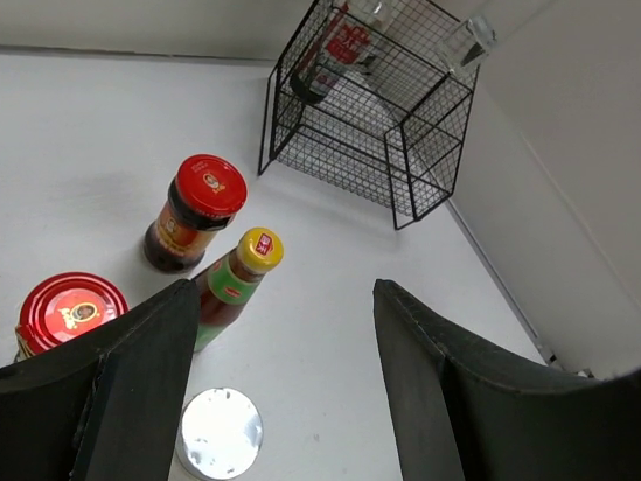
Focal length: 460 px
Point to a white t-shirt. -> white t-shirt not visible
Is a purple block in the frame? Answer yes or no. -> no
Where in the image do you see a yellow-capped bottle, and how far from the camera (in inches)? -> x=239, y=279, 13.7 inches
